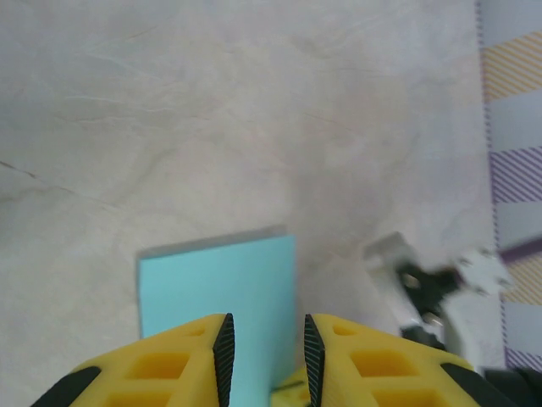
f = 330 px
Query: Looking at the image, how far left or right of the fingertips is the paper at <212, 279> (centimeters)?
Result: 2.9 cm to the left to line up with the paper at <212, 279>.
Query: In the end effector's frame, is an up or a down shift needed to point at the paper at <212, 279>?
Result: To aim directly at the paper at <212, 279>, the end effector must shift, in its own frame, down.
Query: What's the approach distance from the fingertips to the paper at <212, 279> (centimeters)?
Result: Estimated 7.2 cm.
